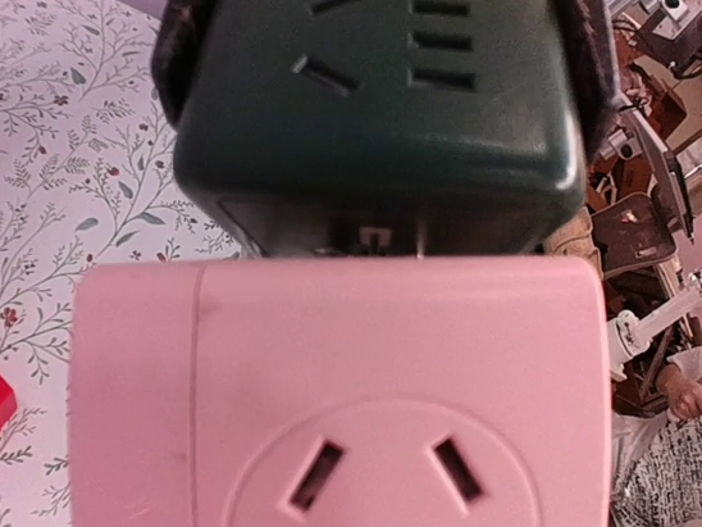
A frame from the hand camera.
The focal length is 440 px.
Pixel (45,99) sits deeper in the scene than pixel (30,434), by 134 millimetres.
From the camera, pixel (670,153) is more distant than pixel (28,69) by 145 millimetres.
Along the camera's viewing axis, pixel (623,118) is 696 millimetres out.
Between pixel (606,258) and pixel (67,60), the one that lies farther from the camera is pixel (606,258).
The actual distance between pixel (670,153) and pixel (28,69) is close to 861 millimetres.
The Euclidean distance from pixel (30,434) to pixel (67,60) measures 425 millimetres.
